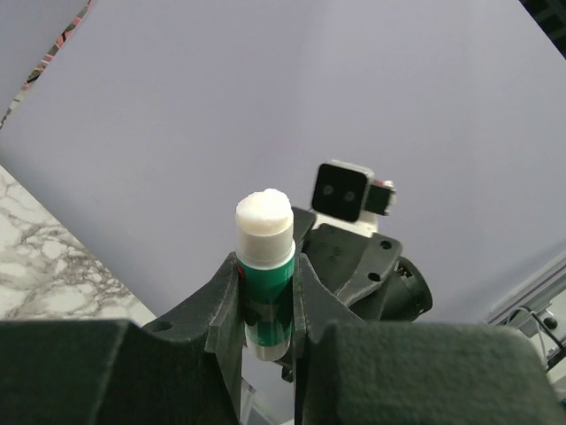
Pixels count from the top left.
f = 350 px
> i need the depth for pixel x=211, y=103
70.2 cm
> If I'm looking through this camera, how far away is pixel x=204, y=68?
68.8 cm
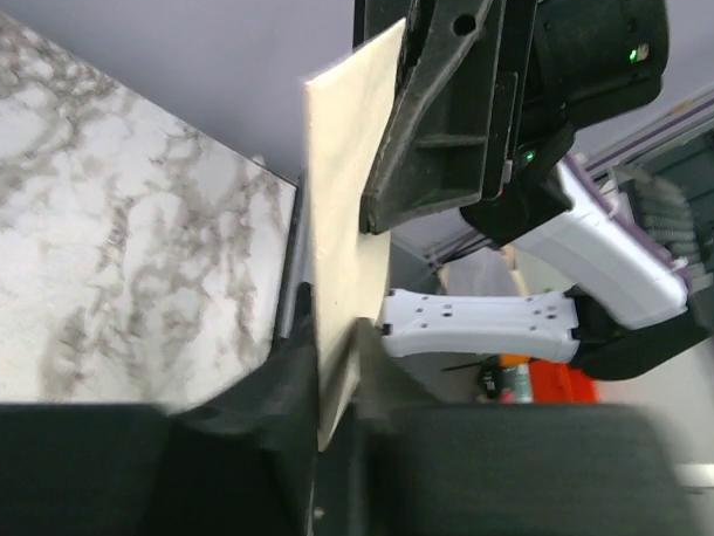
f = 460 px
> i need the depth for pixel x=300, y=411
9.2 cm
> If I'm looking through this camera, how far away is pixel x=659, y=434?
3.2 cm
